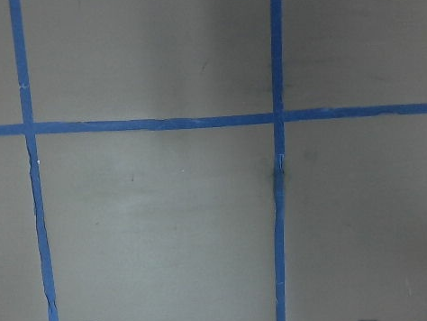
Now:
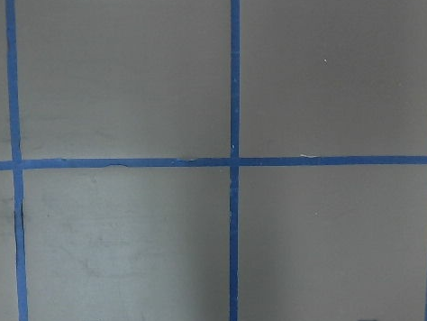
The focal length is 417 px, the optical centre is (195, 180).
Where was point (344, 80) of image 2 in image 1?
out of view
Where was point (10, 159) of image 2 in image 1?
[271, 110]
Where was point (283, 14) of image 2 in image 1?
out of view
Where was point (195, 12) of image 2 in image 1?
out of view
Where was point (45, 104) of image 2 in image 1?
[312, 45]
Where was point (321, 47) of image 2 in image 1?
out of view
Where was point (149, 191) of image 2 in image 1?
[422, 141]
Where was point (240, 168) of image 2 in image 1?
out of view
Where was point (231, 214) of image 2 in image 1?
out of view
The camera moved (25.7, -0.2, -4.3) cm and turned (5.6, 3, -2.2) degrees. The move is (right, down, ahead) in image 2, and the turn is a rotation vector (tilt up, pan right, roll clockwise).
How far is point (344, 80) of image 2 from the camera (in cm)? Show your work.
Same point in image 1: out of view, so can't triangulate
Depth by eye ≈ 47.4 cm
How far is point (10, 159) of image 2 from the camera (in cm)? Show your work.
Same point in image 1: (271, 110)
Lens distortion: small
Without the rotation = (271, 110) rotated by (-5.6, -3, 2.2) degrees = (250, 154)
Disparity in x = 250 - 10 = 240 px
Pixels from centre = 250 - 195 = 55 px
Depth = (focal length × move right - pixels from centre × move ahead) / disparity = (417 × 25.7 - 55 × (-4.3)) / 240 = (10716.9 - (-236.5)) / 240 = 10953.4 / 240 = 45.6 cm
